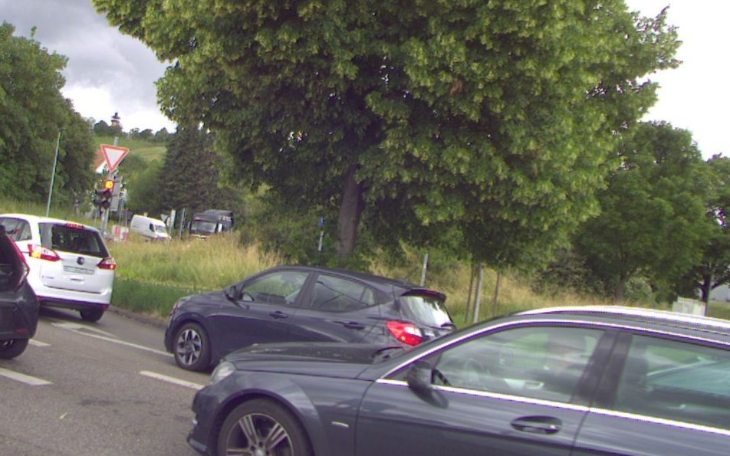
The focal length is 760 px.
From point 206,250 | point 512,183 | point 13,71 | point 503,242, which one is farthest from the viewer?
point 13,71

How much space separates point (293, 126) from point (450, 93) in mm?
2560

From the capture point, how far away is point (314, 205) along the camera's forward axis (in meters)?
15.1

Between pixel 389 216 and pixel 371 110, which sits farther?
pixel 389 216

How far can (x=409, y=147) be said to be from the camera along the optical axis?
11.0 m

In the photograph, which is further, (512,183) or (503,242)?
(503,242)

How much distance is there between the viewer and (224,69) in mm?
10885

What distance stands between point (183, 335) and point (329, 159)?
6.12 metres

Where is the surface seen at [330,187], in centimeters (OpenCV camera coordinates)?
(-70, -76, 1497)

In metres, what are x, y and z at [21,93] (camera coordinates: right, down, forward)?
(-28.88, -10.99, 60.11)

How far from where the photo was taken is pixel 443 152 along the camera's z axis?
1116 cm

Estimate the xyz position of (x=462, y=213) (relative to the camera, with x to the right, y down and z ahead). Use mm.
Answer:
(1344, -195, 11330)

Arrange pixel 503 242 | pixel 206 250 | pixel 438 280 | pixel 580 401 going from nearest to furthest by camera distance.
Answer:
pixel 580 401 < pixel 503 242 < pixel 206 250 < pixel 438 280

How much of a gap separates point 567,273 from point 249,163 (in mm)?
27454

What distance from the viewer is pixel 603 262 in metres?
39.2

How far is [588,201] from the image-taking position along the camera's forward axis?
12.0 metres

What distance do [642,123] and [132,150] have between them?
1306 cm

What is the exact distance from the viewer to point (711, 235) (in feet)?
128

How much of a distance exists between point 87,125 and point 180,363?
7131 centimetres

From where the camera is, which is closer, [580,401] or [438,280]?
[580,401]

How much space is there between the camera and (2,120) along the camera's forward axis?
58.6 meters

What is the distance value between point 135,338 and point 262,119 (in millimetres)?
4375

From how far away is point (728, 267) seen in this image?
46515mm
